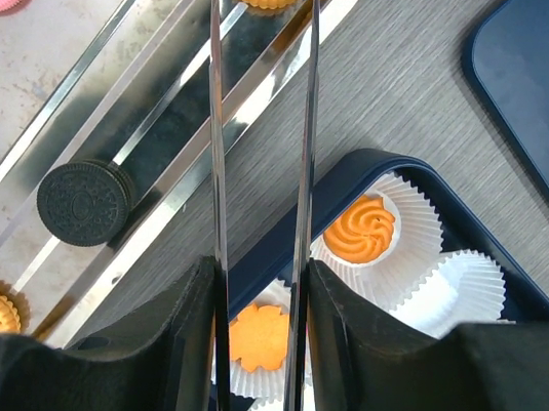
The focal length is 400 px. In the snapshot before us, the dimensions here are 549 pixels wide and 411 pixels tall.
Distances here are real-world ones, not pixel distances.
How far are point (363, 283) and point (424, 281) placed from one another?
3.4 cm

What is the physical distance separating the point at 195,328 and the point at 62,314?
178 mm

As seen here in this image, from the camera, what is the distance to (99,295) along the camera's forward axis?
229 millimetres

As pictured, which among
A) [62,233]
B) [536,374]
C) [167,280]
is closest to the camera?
[536,374]

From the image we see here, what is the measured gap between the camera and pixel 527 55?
22.6 cm

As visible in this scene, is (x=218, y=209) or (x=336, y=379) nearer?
(x=336, y=379)

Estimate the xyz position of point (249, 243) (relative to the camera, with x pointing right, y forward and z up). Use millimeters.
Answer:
(-14, 236, -22)

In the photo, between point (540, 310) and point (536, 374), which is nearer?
point (536, 374)

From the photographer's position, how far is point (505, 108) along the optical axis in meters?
0.230

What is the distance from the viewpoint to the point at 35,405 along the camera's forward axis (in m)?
0.036

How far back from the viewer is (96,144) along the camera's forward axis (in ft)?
0.716

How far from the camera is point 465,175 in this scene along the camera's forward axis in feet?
0.782

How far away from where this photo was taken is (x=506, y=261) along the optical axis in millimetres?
197

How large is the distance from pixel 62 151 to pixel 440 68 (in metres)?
0.213

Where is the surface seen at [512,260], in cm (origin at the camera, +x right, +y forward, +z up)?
(11.4, 19.1, -2.7)

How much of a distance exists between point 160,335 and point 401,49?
0.204 m

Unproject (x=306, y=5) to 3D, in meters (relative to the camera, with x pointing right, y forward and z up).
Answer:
(0.017, 0.211, 0.104)

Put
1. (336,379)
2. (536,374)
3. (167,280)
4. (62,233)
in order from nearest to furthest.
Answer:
1. (536,374)
2. (336,379)
3. (62,233)
4. (167,280)

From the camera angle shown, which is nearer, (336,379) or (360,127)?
(336,379)

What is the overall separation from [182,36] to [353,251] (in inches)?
5.86

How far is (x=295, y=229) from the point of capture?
7.88 inches

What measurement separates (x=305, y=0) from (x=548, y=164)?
16.9cm

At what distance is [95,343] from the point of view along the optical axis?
2.70 inches
